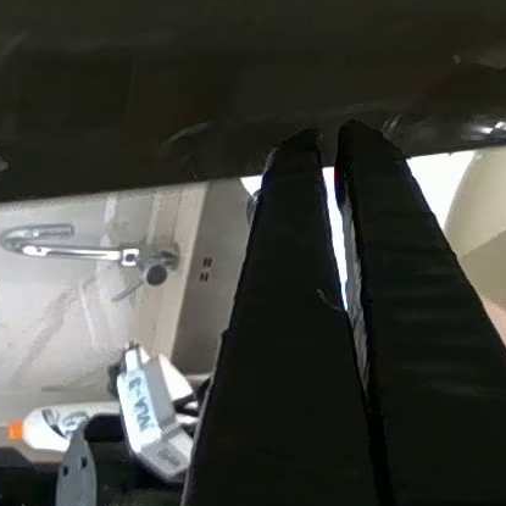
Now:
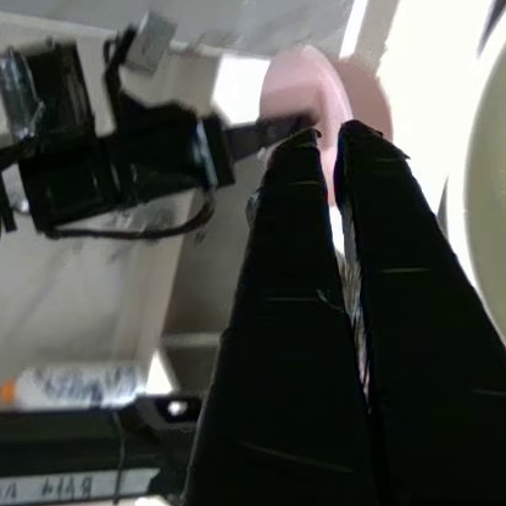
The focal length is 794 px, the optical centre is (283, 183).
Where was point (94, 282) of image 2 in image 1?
[102, 319]
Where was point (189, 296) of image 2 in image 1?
[195, 331]
